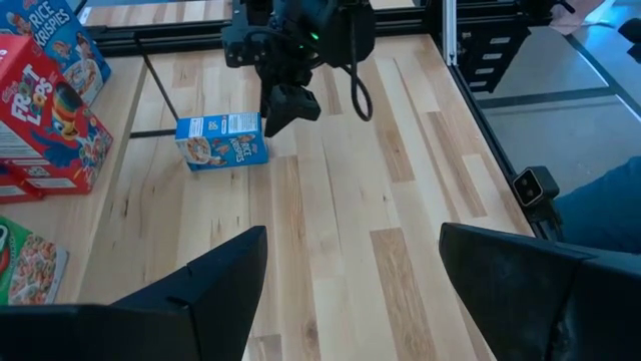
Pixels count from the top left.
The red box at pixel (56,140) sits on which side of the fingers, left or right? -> left
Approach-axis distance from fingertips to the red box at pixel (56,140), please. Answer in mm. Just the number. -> 169
